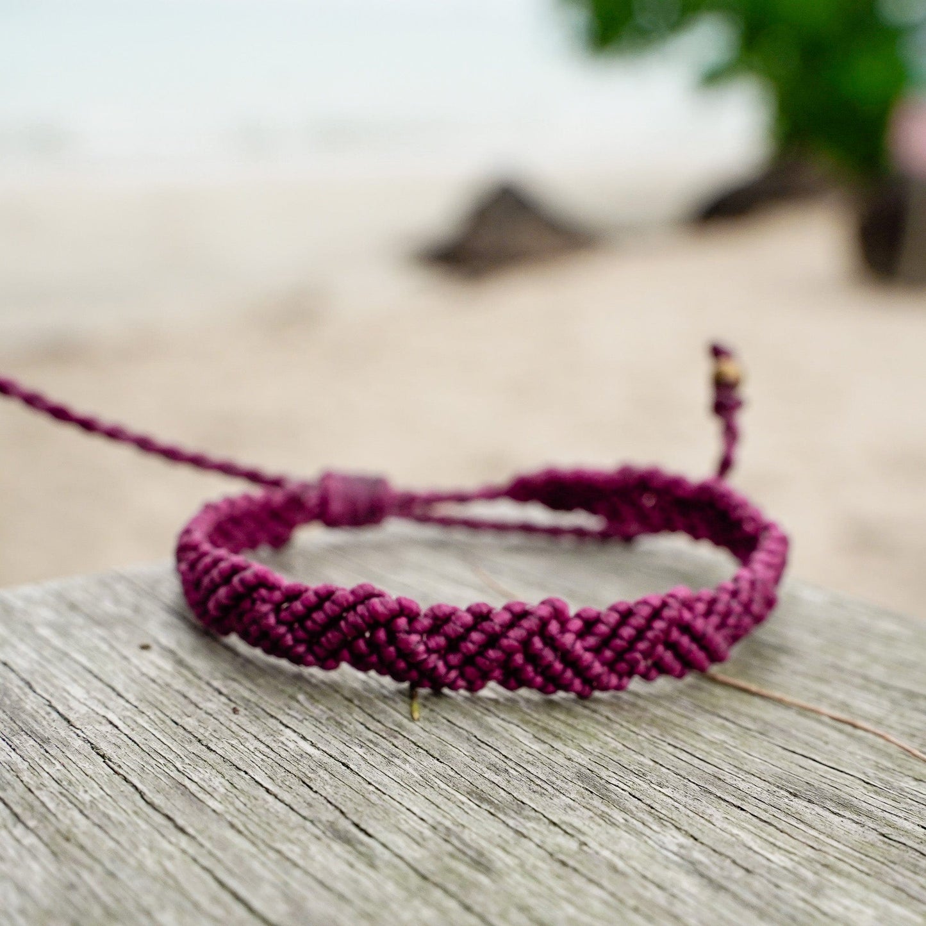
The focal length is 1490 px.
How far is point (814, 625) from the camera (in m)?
0.178
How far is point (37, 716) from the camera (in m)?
0.153
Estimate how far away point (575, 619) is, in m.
0.159
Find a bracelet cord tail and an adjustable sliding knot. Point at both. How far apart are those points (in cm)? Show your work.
Bracelet cord tail: at (727, 404), depth ≈ 19.1 cm
Adjustable sliding knot: at (353, 499), depth ≈ 19.2 cm
Offset in the image plane ≈ 5.0 cm
Depth offset = 19.2 - 19.1 = 0.1 cm
Total distance = √(offset in the image plane² + depth offset²) = √(5.0² + 0.1²) = 5.0 cm
